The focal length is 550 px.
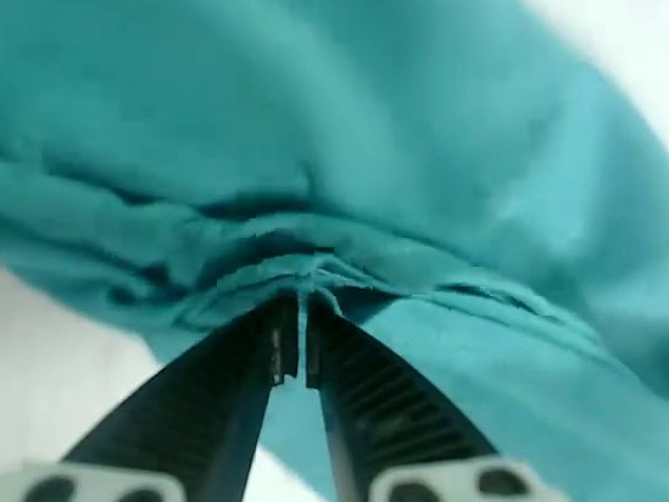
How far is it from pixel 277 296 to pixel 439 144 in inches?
2.13

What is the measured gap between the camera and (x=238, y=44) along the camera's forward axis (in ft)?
0.406

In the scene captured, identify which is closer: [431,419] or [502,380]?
[431,419]

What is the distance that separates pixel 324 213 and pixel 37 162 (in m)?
0.069

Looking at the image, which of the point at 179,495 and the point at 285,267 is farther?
the point at 285,267

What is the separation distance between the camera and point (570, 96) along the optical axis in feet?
0.433

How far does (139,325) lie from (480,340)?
8.7cm

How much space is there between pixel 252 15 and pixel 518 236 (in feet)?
0.272

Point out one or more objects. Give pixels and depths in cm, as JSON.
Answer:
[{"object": "teal shirt", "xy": [289, 91], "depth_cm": 12.6}]

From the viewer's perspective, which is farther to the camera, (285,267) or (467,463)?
(285,267)

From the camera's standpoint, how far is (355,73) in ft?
0.420

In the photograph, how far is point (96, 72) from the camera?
0.410 ft

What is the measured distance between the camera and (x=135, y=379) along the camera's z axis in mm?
150

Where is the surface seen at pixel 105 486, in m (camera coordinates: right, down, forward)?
(-0.030, 0.031, 0.072)

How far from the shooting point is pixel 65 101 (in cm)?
12.6

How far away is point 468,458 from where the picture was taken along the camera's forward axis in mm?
84

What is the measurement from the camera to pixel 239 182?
13.2 centimetres

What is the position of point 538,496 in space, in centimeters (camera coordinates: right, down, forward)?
(2.7, 3.2, 7.4)
